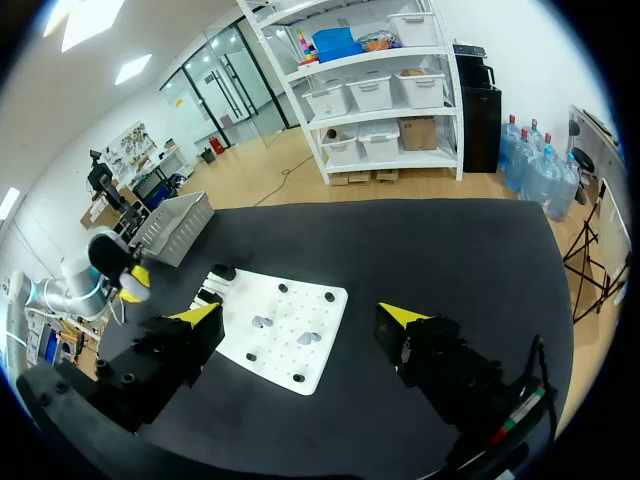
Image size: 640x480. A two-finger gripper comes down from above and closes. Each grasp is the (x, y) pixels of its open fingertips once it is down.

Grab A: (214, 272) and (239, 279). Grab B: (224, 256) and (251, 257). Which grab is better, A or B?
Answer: A

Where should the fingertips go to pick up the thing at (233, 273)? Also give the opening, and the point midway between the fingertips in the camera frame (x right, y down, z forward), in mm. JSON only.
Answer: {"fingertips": [[213, 285], [235, 263]], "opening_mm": 65, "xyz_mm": [-165, 82, 395]}

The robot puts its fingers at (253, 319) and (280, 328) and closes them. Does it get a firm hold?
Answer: Yes

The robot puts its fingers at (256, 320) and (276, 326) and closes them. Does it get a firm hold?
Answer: Yes

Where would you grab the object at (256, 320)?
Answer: [[255, 337], [276, 311]]

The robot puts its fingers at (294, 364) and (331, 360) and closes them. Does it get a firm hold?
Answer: No

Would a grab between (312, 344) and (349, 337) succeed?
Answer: No

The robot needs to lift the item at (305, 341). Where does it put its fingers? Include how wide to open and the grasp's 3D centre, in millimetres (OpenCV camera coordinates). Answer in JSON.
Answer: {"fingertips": [[295, 344], [328, 340]], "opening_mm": 46, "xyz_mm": [6, 143, 249]}

